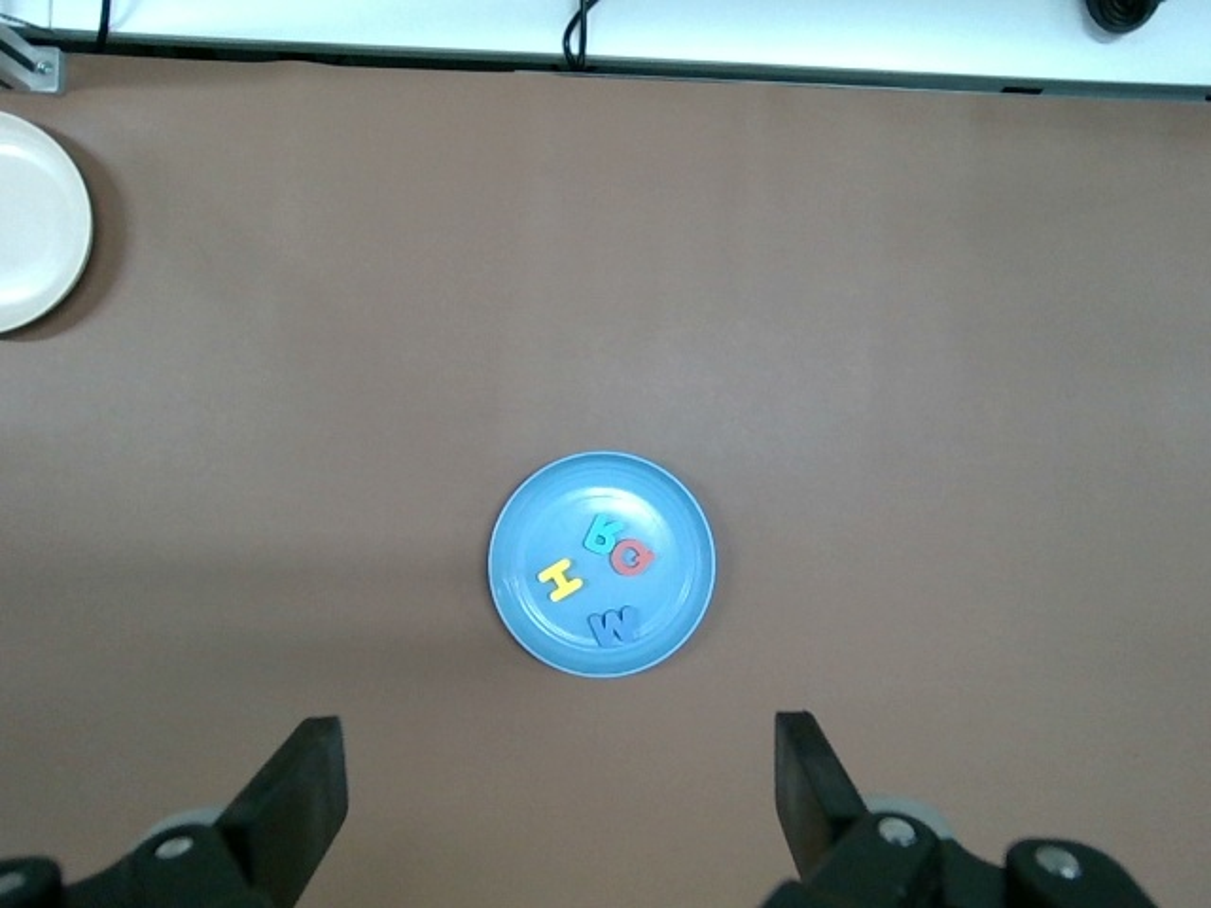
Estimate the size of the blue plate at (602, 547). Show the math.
Physical span ≈ 19.6 cm
Edges: (489, 564), (714, 564)
Apparent span = 714 - 489 = 225 px
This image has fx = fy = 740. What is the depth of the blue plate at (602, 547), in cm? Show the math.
Distance from the camera = focal length * physical span / apparent span = 740 * 19.6 / 225 = 64.5 cm
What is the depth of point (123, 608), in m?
0.65
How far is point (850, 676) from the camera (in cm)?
65.9
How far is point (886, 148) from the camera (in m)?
0.67
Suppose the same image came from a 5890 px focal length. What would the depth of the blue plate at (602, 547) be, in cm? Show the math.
Distance from the camera = focal length * physical span / apparent span = 5890 * 19.6 / 225 = 513.1 cm
